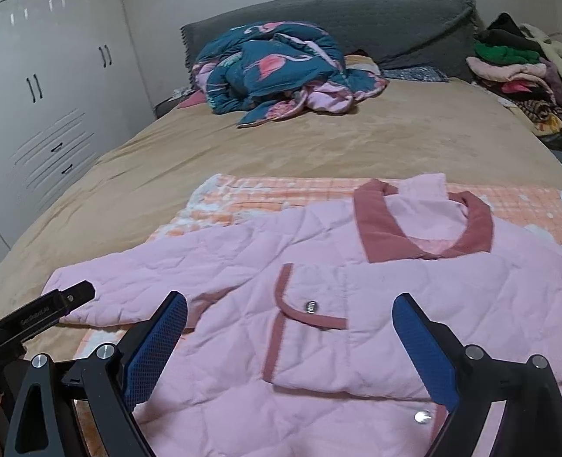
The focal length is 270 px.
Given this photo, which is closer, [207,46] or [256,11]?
[207,46]

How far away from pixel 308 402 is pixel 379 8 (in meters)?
1.89

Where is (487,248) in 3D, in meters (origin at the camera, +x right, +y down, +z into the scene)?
(0.282, 0.029, 0.287)

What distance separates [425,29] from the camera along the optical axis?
3.640 feet

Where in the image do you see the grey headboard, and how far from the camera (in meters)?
(335, 19), 1.284 meters

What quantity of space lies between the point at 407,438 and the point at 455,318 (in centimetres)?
12.2

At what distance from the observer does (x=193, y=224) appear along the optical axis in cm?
48.6

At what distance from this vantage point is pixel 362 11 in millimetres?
1204

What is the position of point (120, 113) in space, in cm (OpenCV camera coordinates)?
(-147.2, -103.5, 195.2)

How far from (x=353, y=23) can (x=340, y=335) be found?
1.76 meters

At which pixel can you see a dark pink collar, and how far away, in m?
(377, 224), 0.353 m

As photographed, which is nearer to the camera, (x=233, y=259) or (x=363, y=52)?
(x=233, y=259)

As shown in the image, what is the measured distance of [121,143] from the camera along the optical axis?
79.76 inches

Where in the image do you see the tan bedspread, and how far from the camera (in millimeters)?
(335,141), 681 millimeters

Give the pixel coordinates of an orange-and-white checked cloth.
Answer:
(553,216)

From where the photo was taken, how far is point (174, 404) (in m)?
0.21

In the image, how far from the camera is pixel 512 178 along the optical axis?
1.418ft

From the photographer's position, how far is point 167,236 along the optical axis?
475mm

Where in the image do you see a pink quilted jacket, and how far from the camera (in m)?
[335, 308], 0.253 m

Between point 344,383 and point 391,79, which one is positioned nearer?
point 344,383

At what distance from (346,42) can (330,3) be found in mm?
309

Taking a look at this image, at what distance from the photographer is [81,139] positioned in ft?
5.33
